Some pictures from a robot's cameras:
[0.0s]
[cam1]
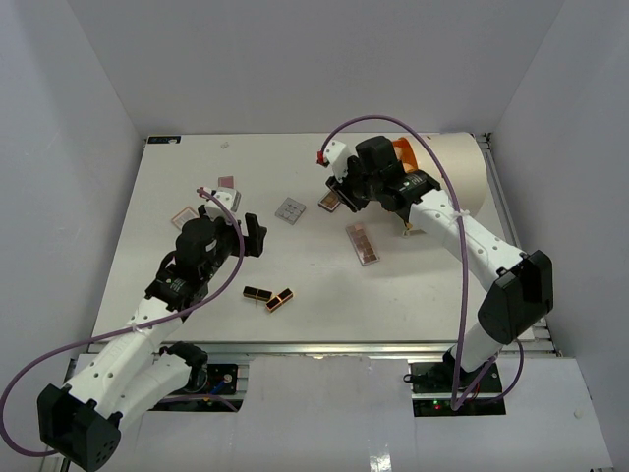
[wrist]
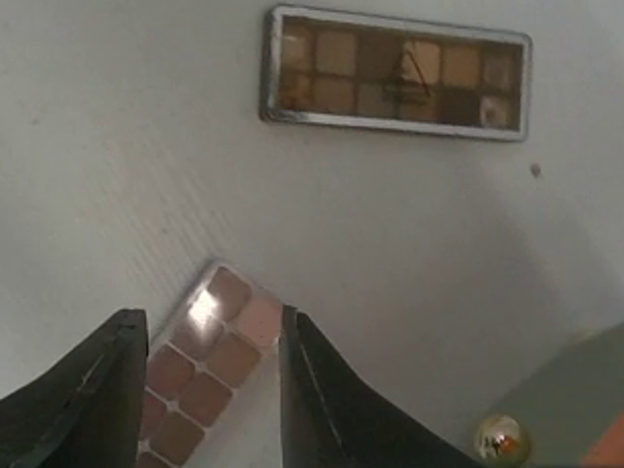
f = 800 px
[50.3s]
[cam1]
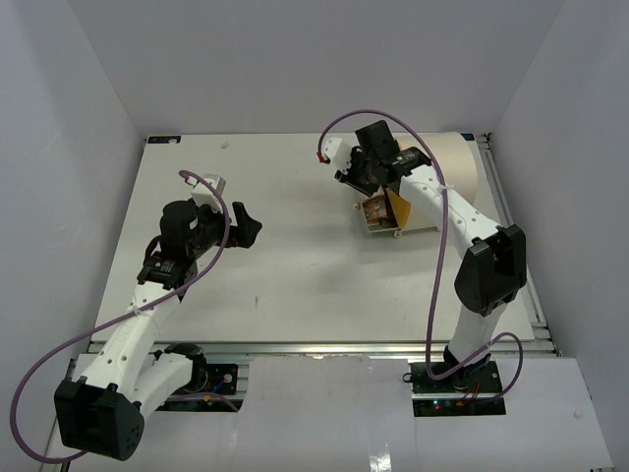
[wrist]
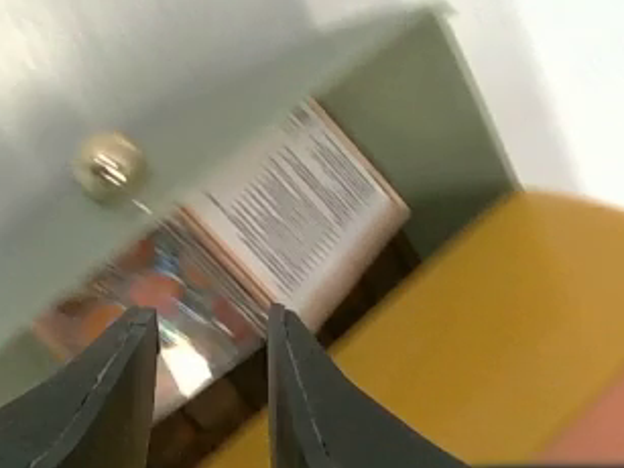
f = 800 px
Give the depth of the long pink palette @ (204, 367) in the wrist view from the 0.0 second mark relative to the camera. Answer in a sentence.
The distance between the camera and the long pink palette @ (204, 367) in the wrist view from the 0.0 second mark comes out to 13.7 inches.

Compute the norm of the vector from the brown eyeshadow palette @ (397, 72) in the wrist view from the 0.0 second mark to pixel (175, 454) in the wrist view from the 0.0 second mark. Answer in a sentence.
The brown eyeshadow palette @ (397, 72) in the wrist view from the 0.0 second mark and pixel (175, 454) in the wrist view from the 0.0 second mark are 7.8 inches apart.

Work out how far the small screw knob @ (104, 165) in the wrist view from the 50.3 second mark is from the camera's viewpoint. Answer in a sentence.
The distance between the camera and the small screw knob @ (104, 165) in the wrist view from the 50.3 second mark comes out to 9.6 inches.

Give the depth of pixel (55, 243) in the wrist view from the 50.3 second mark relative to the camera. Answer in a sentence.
The depth of pixel (55, 243) in the wrist view from the 50.3 second mark is 10.1 inches.

